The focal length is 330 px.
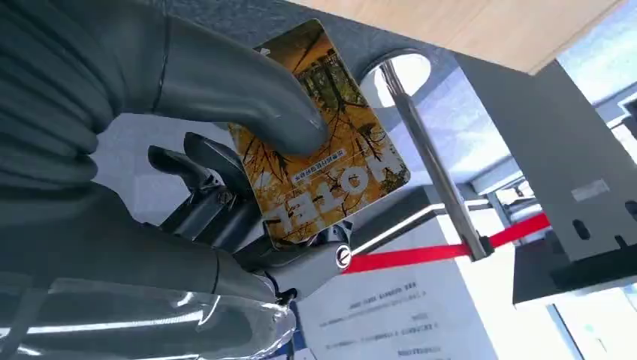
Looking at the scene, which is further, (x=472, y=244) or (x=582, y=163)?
(x=472, y=244)

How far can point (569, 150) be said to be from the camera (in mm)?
776

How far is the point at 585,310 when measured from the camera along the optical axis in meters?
2.74

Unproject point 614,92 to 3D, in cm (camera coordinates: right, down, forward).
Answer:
(217.5, -66.5, 237.4)

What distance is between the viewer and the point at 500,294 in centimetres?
291.9

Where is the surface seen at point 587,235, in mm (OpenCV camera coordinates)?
(608, 119, 730)

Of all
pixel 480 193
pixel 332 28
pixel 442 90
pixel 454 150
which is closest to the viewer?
pixel 332 28

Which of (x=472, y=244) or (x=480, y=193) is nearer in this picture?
(x=472, y=244)

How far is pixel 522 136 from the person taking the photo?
850 mm

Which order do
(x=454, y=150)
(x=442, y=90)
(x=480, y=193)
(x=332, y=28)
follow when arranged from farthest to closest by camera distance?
(x=480, y=193) > (x=454, y=150) > (x=442, y=90) > (x=332, y=28)

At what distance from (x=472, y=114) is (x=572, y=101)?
1345mm

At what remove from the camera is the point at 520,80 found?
0.87m

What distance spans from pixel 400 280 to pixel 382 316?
1.609 ft

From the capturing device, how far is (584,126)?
763mm

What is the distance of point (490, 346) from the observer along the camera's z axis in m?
2.62

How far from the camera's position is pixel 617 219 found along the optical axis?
0.70 meters

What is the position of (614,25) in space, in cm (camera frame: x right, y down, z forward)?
(147.0, -78.3, 160.9)

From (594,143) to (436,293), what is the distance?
8.572ft

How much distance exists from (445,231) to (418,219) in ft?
0.91

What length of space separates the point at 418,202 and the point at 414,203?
0.05m

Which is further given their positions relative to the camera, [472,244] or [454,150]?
[454,150]

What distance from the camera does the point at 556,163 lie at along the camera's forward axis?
0.79 metres

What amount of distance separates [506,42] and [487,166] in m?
3.17
